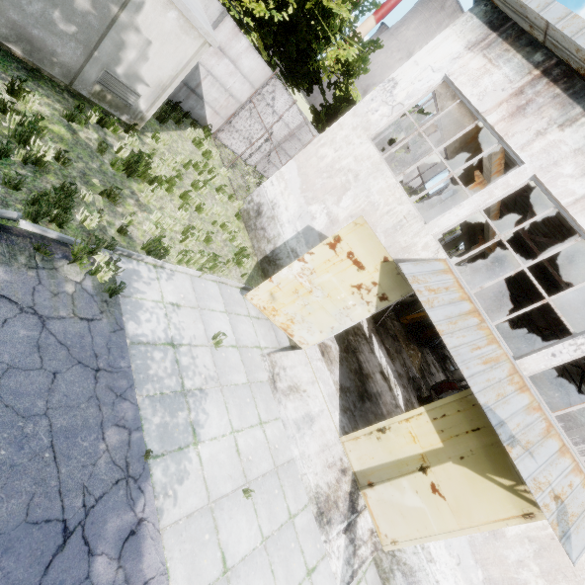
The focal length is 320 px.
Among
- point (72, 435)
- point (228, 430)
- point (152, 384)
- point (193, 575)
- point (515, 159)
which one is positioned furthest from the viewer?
point (515, 159)

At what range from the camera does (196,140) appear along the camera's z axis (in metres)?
12.4

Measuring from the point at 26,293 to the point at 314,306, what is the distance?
6358 mm

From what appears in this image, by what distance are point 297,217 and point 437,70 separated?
5943 mm

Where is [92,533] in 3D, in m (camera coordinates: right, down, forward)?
(-2.51, 3.02, 3.92)

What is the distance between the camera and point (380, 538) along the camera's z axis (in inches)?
320

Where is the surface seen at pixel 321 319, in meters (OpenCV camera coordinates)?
(0.87, 0.81, 9.38)

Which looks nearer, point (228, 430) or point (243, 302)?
point (228, 430)

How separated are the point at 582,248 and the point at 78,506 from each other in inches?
681

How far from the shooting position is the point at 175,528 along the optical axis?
472 centimetres

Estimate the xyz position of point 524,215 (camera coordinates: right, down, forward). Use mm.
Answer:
(12015, -3960, 16454)

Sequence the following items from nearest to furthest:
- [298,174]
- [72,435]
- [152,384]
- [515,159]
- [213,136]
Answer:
[72,435] < [152,384] < [515,159] < [298,174] < [213,136]

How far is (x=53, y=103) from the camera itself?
7378 millimetres

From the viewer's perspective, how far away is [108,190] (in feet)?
23.2

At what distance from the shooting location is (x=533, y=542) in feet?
21.8

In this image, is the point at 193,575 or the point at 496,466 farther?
the point at 496,466

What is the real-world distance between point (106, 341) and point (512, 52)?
1193cm

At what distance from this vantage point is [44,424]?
4110mm

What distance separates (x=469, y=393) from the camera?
25.2 ft

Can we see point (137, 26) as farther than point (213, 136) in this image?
No

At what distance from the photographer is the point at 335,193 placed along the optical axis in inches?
417

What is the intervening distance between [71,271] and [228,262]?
4654 mm

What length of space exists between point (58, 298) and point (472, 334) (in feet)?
27.0
